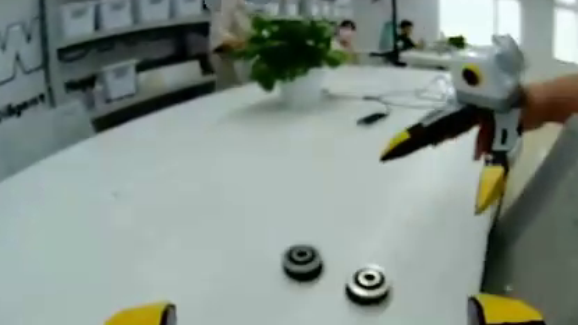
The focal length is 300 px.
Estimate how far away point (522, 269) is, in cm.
25.7
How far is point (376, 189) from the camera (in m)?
0.456
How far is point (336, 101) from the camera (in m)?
1.019
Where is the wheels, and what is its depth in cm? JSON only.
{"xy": [301, 262], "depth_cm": 29.2}
